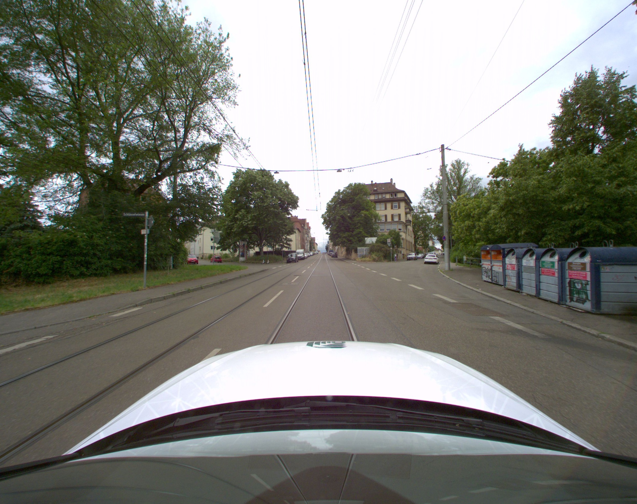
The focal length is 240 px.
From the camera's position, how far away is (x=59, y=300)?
7.60 m

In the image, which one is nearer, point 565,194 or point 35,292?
point 35,292

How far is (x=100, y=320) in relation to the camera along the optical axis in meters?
5.88

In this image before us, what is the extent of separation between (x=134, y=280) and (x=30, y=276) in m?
4.18

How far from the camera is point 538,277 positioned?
26.1 feet

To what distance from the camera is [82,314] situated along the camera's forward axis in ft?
20.9

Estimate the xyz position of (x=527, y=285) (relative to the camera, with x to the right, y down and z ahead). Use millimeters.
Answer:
(7438, 1233, 8653)

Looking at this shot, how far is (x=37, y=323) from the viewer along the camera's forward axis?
5736mm

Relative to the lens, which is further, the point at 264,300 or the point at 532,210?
the point at 532,210

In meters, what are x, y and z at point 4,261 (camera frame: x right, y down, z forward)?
(-14.18, 0.47, 10.63)

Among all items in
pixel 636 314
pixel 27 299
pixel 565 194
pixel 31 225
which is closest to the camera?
pixel 636 314

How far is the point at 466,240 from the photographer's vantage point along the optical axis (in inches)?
989

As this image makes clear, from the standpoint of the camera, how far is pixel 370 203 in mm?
57607

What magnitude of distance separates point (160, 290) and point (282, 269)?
13.7 meters

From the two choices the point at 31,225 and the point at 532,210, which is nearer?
the point at 532,210

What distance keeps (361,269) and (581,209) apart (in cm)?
1467

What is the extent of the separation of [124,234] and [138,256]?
6.47 ft

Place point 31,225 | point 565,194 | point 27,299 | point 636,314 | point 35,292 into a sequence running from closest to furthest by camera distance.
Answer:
1. point 636,314
2. point 27,299
3. point 35,292
4. point 565,194
5. point 31,225

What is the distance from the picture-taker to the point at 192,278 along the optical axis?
13.4 metres

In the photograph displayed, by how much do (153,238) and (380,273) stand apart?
15316 millimetres

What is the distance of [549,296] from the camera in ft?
24.6

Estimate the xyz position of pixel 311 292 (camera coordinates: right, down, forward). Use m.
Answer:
(-0.45, 1.60, 9.20)

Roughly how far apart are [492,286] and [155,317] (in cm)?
1288
